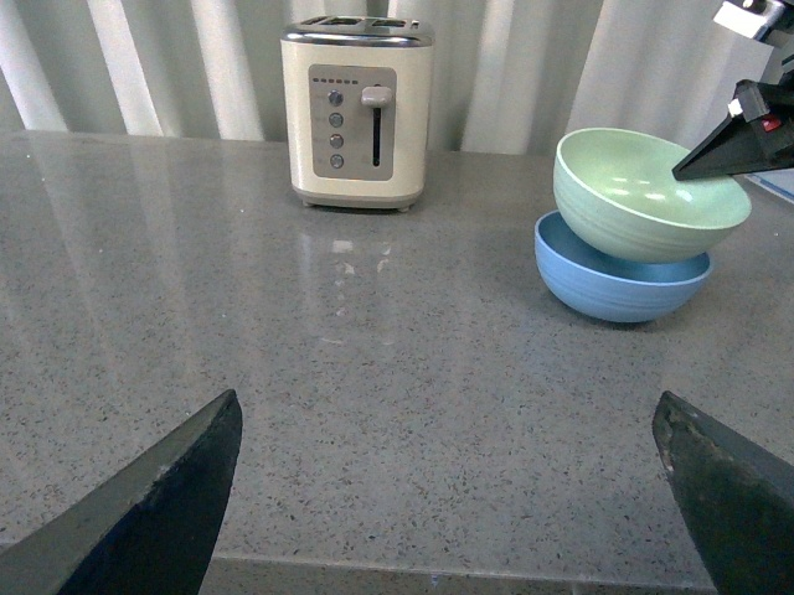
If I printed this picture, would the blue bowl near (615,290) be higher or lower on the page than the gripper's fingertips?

higher

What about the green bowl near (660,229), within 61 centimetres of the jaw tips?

yes

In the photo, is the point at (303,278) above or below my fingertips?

above

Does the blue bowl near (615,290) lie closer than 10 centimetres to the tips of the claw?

no

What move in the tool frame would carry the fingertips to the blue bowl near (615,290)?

14.3 centimetres to the right / 9.2 centimetres down / 22.3 centimetres forward

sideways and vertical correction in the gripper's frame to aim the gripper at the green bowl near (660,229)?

16.5 centimetres to the right / 5.0 centimetres down

